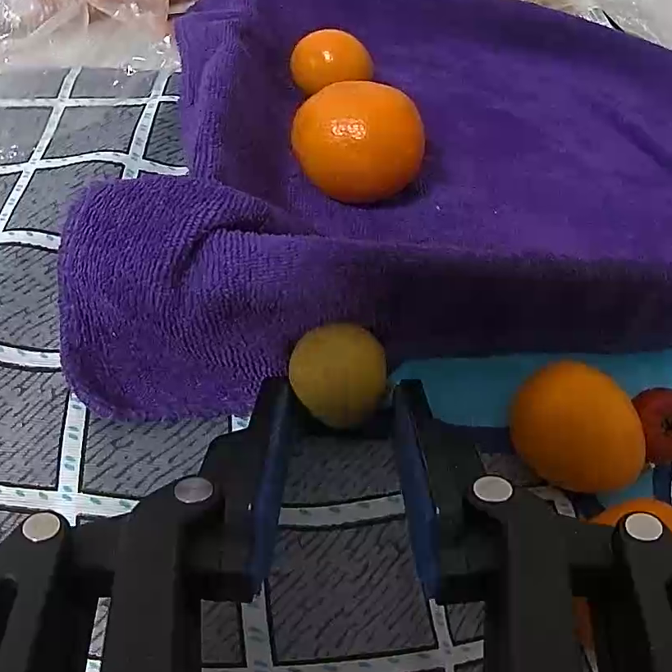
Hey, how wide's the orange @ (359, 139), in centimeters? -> Approx. 4.2 cm
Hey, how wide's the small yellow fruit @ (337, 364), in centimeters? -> Approx. 2.3 cm
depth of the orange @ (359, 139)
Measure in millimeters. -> Approx. 147 mm
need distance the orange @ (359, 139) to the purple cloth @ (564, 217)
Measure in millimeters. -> Approx. 92 mm
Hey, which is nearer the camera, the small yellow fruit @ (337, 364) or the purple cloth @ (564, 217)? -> The small yellow fruit
